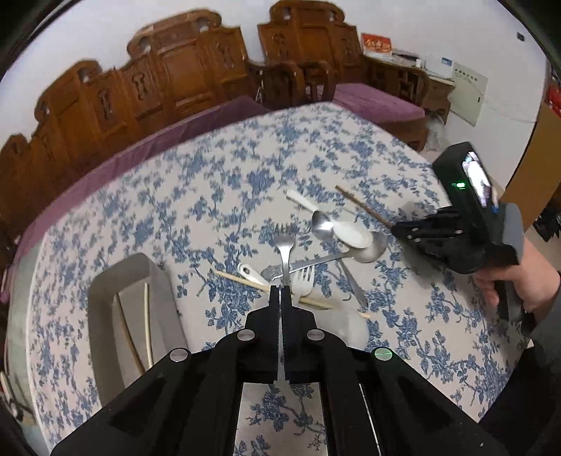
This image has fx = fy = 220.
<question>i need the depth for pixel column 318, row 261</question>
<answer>Looking through the camera, pixel column 318, row 261 is about 27 cm away.</answer>
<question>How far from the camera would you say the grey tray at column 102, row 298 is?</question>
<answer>The distance from the camera to the grey tray at column 102, row 298 comes out to 23 cm.</answer>
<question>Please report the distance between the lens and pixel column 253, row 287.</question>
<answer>The distance from the camera to pixel column 253, row 287 is 25 cm.</answer>
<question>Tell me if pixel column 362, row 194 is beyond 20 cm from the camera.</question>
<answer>Yes.</answer>
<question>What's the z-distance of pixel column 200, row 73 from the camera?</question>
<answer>Pixel column 200, row 73 appears at a camera distance of 83 cm.</answer>
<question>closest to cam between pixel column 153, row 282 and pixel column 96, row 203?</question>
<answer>Between pixel column 153, row 282 and pixel column 96, row 203, the lens is nearest to pixel column 153, row 282.</answer>
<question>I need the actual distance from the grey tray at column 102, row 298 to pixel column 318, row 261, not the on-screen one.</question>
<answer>The distance separating the grey tray at column 102, row 298 and pixel column 318, row 261 is roughly 32 cm.</answer>
